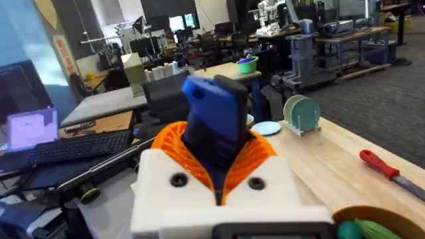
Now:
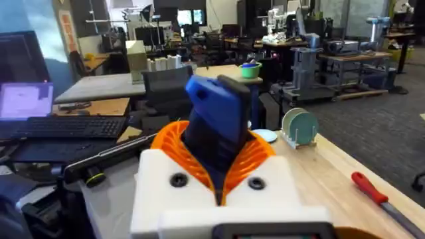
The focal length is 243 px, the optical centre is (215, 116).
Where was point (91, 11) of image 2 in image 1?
[85, 32]
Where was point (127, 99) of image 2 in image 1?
[130, 112]
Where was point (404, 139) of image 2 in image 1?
[414, 110]
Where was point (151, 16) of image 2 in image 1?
[143, 28]
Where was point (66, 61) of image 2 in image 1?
[66, 84]
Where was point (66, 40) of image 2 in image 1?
[64, 63]
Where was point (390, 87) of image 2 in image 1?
[392, 60]
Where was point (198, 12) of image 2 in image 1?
[190, 16]
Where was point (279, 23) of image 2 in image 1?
[270, 14]
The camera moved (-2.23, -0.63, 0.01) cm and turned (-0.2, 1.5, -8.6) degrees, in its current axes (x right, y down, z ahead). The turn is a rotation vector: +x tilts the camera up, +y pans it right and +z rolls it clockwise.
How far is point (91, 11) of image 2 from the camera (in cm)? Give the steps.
Same point in image 1: (85, 32)
Lens distortion: small
With the camera's turn undone = (85, 32) rotated by (0.2, -1.5, 8.6) degrees = (91, 11)
Disparity in x = 91 - 91 = 0 px, too small to triangulate
Depth by eye ≈ 496.7 cm
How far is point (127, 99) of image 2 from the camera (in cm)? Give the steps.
Same point in image 1: (130, 112)
Lens distortion: small
With the camera's turn undone = (130, 112) rotated by (0.2, -1.5, 8.6) degrees = (124, 98)
Disparity in x = 124 - 127 = -3 px, too small to triangulate
Depth by eye ≈ 191.8 cm
